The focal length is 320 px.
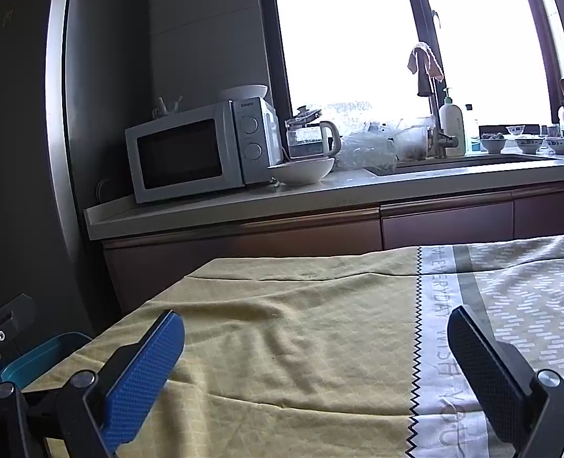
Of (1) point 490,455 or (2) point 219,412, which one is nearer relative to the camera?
(1) point 490,455

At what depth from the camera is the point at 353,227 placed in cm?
69.1

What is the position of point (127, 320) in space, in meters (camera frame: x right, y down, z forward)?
(-0.209, 0.122, 0.388)

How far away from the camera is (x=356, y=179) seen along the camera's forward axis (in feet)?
2.612

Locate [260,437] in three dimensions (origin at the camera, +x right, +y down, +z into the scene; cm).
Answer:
(-1.8, 14.3, 18.9)

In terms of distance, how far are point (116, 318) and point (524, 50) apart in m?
2.065

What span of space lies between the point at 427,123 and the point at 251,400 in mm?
1134

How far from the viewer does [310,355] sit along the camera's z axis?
0.906ft

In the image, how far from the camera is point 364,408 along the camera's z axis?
0.656 ft

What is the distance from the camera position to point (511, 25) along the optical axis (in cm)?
106.6

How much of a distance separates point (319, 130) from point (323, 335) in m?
0.973

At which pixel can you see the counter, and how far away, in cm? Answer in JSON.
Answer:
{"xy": [364, 189], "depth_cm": 67.3}

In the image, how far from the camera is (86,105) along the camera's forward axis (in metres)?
0.796

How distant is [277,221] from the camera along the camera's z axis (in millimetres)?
711

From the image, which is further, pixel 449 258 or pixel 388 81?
pixel 388 81

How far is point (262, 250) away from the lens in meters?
0.730

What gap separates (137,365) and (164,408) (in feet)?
0.598

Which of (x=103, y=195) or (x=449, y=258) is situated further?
(x=103, y=195)
